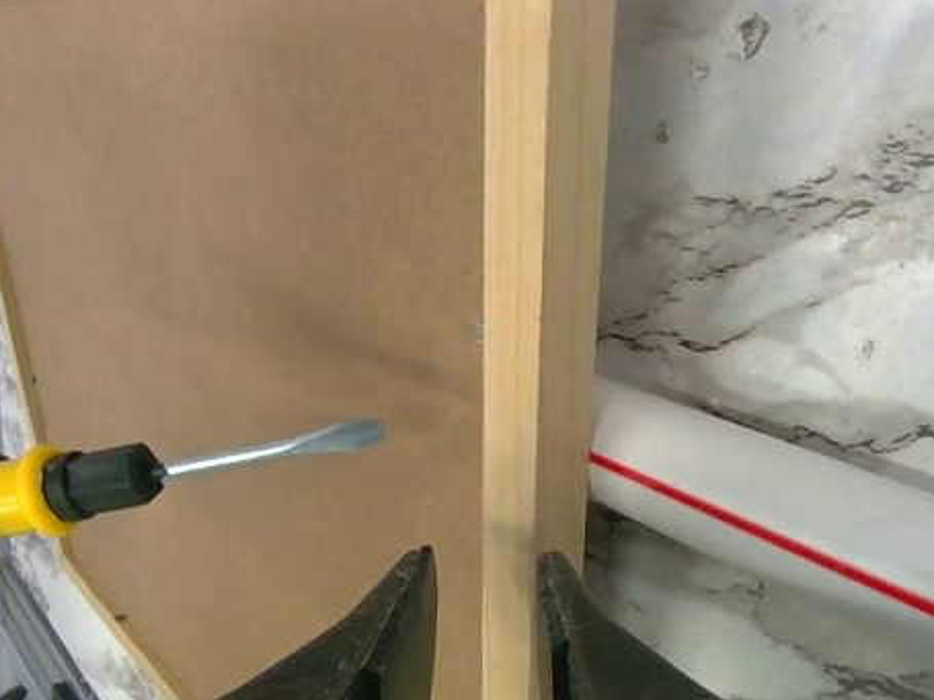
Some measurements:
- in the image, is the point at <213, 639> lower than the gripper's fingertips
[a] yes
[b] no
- a
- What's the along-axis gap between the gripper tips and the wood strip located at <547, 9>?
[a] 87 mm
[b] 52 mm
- b
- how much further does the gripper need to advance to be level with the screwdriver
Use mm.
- 16 mm.
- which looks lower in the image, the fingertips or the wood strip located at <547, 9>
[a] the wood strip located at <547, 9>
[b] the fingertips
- b
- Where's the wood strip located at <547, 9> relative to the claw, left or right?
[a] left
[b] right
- b
